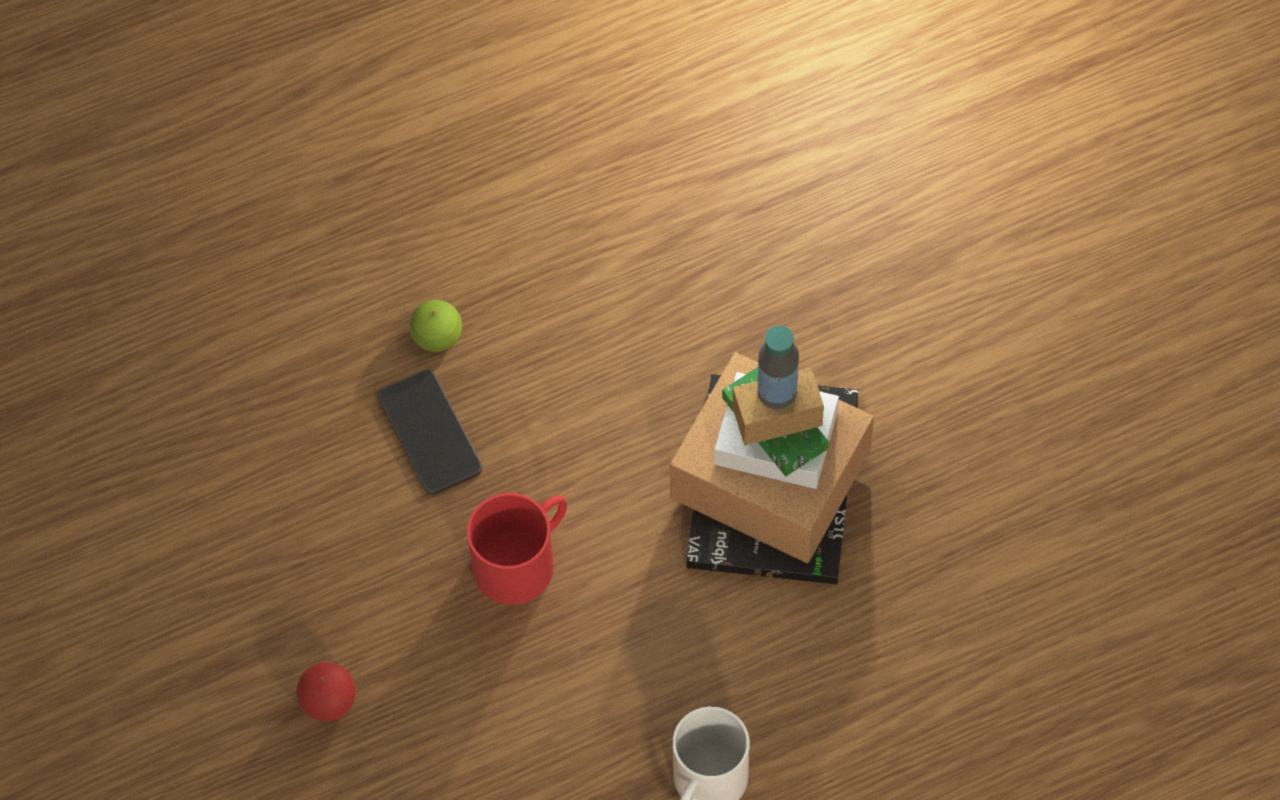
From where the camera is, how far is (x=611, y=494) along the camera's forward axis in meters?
3.829

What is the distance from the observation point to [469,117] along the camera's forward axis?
405.3 cm

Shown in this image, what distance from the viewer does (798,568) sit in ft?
12.344

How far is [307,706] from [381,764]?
104 mm

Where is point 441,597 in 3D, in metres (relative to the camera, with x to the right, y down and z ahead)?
(-0.222, 0.221, 3.776)

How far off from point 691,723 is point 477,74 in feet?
2.967

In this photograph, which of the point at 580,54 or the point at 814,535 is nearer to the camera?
the point at 814,535

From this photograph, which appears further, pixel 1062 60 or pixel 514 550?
pixel 1062 60

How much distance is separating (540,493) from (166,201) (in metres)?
0.591

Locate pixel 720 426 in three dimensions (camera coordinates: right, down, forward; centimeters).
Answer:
(8.9, 2.9, 374.1)

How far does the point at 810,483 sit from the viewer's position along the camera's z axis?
3.696 meters

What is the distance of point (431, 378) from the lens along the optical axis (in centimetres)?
388.9

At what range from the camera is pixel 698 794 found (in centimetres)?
361.9

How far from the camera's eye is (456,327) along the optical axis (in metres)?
3.881

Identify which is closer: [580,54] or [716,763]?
[716,763]

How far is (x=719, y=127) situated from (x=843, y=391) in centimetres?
39.0

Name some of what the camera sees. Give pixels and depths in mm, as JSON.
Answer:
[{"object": "phone", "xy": [430, 432], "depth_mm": 3858}, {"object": "mug", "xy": [513, 546], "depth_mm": 3798}]

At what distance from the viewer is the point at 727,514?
3.760 meters
